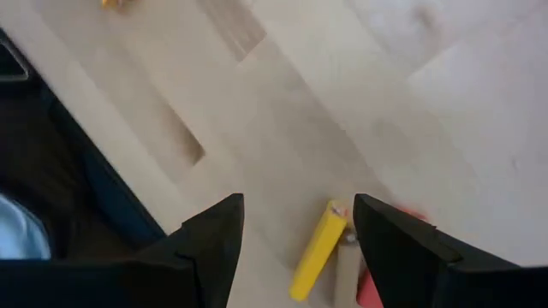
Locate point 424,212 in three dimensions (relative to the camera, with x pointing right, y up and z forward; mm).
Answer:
(97, -37, 180)

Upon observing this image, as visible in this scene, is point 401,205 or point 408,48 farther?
point 401,205

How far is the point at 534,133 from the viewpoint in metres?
0.150

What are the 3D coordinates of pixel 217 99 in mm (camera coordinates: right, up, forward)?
(-43, 42, 206)

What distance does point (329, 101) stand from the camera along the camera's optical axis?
0.593 feet

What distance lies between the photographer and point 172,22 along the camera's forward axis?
7.88 inches

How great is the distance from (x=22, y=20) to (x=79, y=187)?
15.9cm

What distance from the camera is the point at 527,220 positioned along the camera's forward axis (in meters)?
0.162

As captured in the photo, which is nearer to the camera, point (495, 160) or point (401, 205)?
point (495, 160)

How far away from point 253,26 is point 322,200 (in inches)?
5.06

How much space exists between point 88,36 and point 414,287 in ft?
0.914

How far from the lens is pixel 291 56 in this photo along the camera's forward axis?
181 millimetres

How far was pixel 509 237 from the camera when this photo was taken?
168 mm

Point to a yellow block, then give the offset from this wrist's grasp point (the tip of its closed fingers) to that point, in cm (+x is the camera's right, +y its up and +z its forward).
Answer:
(318,251), offset (1.9, -4.6, 7.9)

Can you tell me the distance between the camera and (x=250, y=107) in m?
0.199

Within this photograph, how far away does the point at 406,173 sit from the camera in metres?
0.177

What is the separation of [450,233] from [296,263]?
4.42 inches
